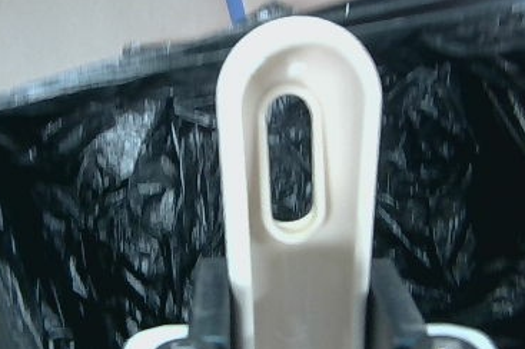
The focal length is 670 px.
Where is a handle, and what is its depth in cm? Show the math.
Pixel: (298, 272)
Edges: (226, 244), (371, 244)
Size in the image = 371 − 226 = 145 px
Real size ≈ 3.1 cm
Distance = focal length × real size / size in the image = 670 × 3.1 / 145 = 14.3 cm
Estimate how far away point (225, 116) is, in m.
0.14
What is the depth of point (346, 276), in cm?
15.0
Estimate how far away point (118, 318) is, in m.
0.40
